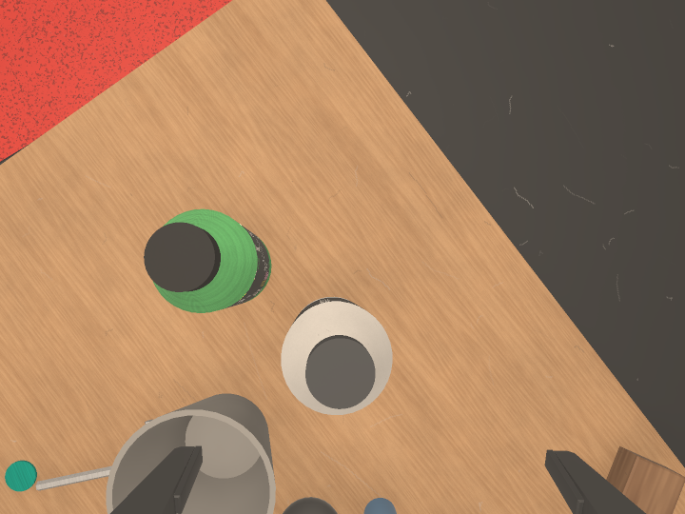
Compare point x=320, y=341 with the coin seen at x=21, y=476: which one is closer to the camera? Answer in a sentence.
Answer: Between point x=320, y=341 and the coin seen at x=21, y=476, the lens is nearest to point x=320, y=341.
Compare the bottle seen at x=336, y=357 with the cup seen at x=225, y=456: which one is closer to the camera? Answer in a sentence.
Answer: Between the bottle seen at x=336, y=357 and the cup seen at x=225, y=456, the lens is nearest to the bottle.
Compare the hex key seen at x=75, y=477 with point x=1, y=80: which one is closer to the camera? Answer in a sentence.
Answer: Between the hex key seen at x=75, y=477 and point x=1, y=80, the lens is nearest to the hex key seen at x=75, y=477.
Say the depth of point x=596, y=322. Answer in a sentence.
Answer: From the lens, point x=596, y=322 is about 36.4 cm away.
